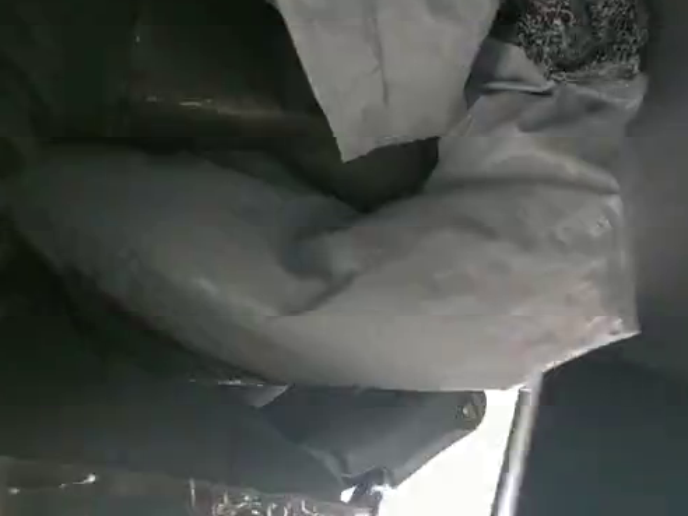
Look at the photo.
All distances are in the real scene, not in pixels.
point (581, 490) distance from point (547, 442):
0.03 m
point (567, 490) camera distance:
0.29 m
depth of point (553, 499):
0.29 m
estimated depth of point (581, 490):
0.29 m
